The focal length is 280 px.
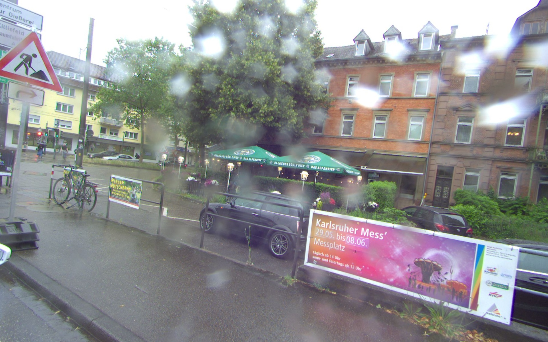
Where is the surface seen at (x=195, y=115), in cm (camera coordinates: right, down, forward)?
(-632, -479, 2224)

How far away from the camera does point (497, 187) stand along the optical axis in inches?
791

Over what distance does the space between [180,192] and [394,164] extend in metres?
15.9

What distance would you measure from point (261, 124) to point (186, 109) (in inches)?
304

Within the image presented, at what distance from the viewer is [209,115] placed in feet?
72.8

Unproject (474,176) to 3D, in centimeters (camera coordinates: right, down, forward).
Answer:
(1507, -14, 2133)

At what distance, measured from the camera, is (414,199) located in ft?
75.4

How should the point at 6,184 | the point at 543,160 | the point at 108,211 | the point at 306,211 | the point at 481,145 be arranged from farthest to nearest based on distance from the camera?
1. the point at 481,145
2. the point at 543,160
3. the point at 6,184
4. the point at 108,211
5. the point at 306,211

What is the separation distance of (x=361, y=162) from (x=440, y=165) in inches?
233

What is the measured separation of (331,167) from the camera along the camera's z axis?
1302 cm

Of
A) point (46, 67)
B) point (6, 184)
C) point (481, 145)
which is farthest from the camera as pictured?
point (481, 145)

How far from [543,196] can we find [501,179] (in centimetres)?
270

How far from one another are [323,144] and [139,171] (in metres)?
19.8

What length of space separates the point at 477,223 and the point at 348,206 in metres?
6.54

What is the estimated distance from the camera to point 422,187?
2239 cm

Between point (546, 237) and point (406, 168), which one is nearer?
point (546, 237)

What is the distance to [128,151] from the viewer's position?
55.7 meters

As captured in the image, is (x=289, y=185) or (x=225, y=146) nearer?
(x=289, y=185)

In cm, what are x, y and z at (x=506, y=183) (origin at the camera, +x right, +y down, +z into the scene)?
(1688, 38, 2054)

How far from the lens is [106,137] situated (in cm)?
5154

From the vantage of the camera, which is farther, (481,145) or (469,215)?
(481,145)

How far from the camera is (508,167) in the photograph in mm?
19715

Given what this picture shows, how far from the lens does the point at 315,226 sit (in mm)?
7082
